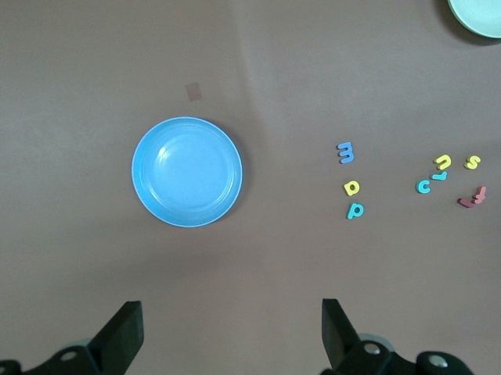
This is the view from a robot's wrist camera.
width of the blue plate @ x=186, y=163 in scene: 197 mm
